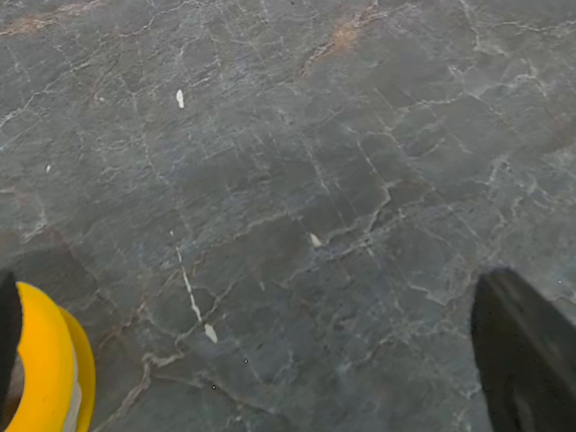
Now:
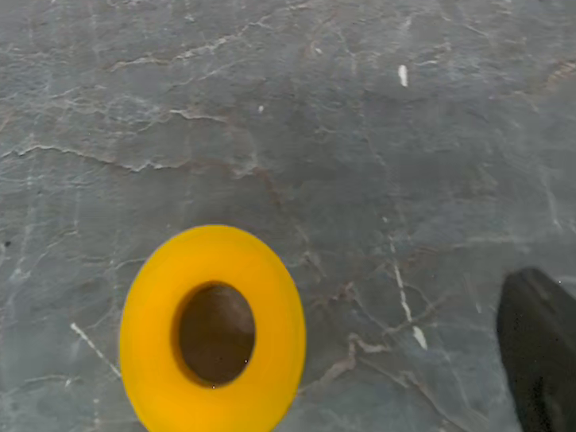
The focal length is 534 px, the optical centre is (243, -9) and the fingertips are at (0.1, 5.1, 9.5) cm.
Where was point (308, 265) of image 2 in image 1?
[100, 301]
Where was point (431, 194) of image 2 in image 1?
[211, 196]
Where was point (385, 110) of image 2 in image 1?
[166, 134]
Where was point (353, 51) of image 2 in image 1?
[133, 90]
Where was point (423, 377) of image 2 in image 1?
[216, 371]
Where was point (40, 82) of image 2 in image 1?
out of view
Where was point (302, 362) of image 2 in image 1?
[92, 403]
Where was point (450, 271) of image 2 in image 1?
[235, 260]
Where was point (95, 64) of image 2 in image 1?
out of view
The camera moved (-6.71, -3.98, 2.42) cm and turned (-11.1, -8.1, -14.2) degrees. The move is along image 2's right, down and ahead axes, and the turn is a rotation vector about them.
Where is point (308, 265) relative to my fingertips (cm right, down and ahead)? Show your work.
Match in image 1: (100, 301)
Lens distortion: small
Without the rotation = (100, 301) rotated by (11.1, 8.1, 14.2) degrees = (135, 139)
Disparity in x = 135 - 308 = -173 px
Pixels from centre = 135 - 243 = -108 px
Depth = (focal length * move right - pixels from centre * move ahead) / disparity = (534 * (-6.71) - (-108) * 2.42) / (-173) = (-3583.14 - (-261.36)) / (-173) = -3321.78 / (-173) = 19.2 cm
Right of the camera ~ 2.3 cm
Down from the camera ~ 9.2 cm
From the fingertips = (right, down, depth) - fingertips = (2.3, 9.2, 19.2) - (0.1, 5.1, 9.5) = (2.2, 4.1, 9.7) cm
Between the fingers? no
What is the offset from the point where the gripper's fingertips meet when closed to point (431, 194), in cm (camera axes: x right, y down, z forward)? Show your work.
Match in image 1: (211, 196)
Lens distortion: small
Without the rotation = (211, 196) rotated by (11.1, 8.1, 14.2) degrees = (251, 80)
Disparity in x = 251 - 431 = -180 px
Pixels from centre = 251 - 243 = 8 px
Depth = (focal length * move right - pixels from centre * move ahead) / disparity = (534 * (-6.71) - 8 * 2.42) / (-180) = (-3583.14 - 19.36) / (-180) = -3602.5 / (-180) = 20.0 cm
Right of the camera ~ 7.0 cm
Down from the camera ~ 7.1 cm
From the fingertips = (right, down, depth) - fingertips = (7.0, 7.1, 20.0) - (0.1, 5.1, 9.5) = (6.9, 2.0, 10.5) cm
Between the fingers? no
